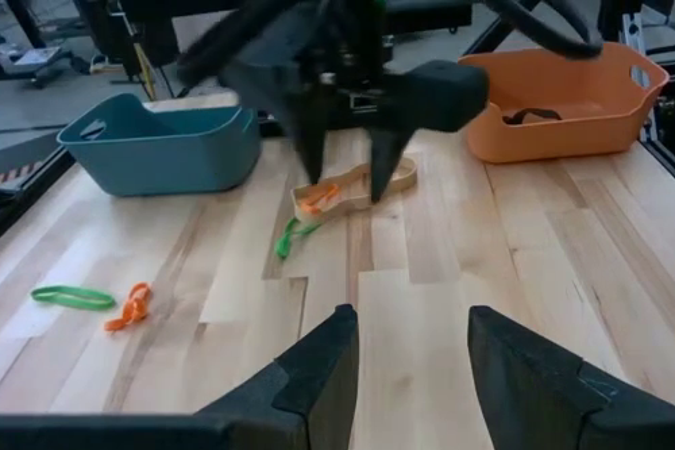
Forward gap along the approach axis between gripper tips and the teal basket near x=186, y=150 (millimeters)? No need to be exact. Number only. 364
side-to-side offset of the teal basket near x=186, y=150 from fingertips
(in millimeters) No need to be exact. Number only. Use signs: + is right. -208
